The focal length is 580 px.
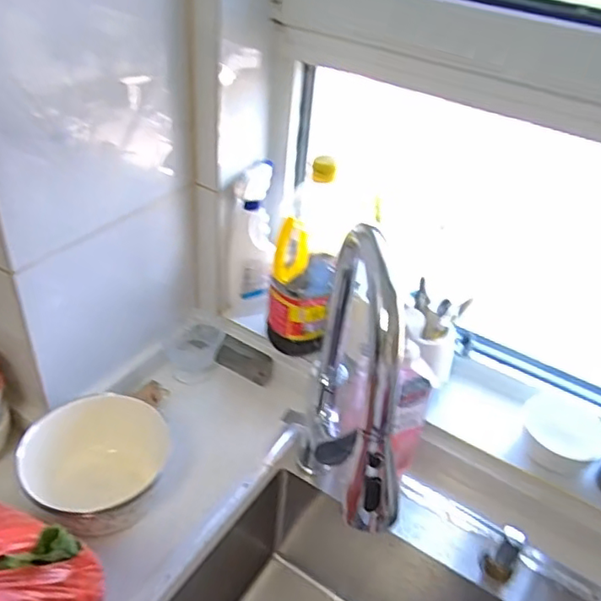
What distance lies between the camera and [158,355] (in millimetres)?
920

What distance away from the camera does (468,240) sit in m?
0.853

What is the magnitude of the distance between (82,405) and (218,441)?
0.674 feet

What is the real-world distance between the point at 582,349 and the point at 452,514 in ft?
0.933

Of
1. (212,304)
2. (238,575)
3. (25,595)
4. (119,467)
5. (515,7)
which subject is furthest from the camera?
(212,304)

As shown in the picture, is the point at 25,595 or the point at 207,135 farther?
the point at 207,135

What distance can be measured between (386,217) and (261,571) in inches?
22.77

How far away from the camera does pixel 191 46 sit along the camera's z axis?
743mm

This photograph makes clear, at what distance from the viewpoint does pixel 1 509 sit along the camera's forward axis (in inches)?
19.31

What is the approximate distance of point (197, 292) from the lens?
3.166ft

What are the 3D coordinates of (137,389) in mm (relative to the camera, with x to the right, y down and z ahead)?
(-252, 137, 899)

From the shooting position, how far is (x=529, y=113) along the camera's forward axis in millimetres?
709

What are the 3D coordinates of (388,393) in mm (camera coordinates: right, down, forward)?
(71, 75, 470)

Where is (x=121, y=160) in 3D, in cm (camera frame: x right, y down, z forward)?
(-28.6, -22.3, 93.0)

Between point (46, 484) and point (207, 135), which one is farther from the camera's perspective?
point (207, 135)

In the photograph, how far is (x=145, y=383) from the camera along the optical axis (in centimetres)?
91.3

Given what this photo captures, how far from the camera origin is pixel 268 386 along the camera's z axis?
0.942 meters

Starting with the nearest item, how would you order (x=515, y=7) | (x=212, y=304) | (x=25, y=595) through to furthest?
(x=25, y=595), (x=515, y=7), (x=212, y=304)

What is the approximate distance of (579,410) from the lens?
31.14 inches

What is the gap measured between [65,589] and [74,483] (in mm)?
322

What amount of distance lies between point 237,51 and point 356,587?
849mm

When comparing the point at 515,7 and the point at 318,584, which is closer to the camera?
the point at 515,7

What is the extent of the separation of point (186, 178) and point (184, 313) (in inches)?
9.49
